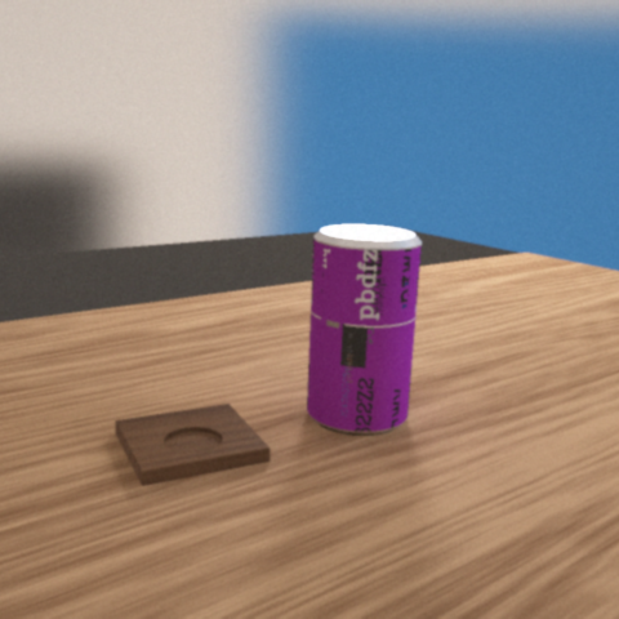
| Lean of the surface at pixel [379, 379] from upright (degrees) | 0 |
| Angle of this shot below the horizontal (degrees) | 15 |
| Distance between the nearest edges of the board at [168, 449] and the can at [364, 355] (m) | 0.04 |
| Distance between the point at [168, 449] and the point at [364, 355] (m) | 0.12 |
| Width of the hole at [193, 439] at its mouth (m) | 0.03 |
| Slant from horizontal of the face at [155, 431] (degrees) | 0 |
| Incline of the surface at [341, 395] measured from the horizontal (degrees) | 90 |
